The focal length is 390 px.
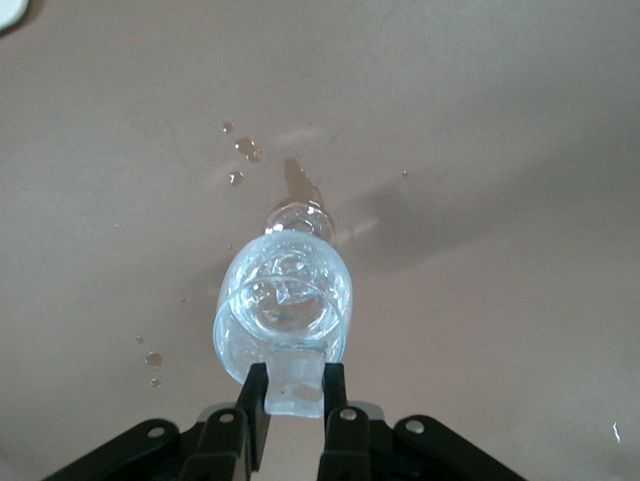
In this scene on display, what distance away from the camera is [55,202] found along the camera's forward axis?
0.372 metres

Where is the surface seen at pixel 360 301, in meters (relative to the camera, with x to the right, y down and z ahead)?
(0.041, 0.061, 0.393)

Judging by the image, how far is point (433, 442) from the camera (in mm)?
102

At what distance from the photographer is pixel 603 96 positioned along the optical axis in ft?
1.113

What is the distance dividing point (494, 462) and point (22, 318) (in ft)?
1.547

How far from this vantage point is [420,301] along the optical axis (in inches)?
15.46

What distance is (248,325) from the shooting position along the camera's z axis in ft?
0.639

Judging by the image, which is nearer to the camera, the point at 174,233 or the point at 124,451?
the point at 124,451

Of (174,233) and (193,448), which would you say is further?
(174,233)

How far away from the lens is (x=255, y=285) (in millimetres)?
215

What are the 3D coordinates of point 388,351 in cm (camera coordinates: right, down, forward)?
(7.1, 11.6, 40.8)

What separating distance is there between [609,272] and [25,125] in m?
0.572

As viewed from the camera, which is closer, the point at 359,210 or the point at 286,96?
the point at 286,96

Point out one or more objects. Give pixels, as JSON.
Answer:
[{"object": "clear ice chunk", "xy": [296, 377]}]

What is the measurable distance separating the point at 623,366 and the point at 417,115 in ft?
1.139

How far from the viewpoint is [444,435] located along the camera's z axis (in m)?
0.105

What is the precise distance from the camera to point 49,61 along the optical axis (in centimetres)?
33.9

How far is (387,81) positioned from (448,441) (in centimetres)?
30.5
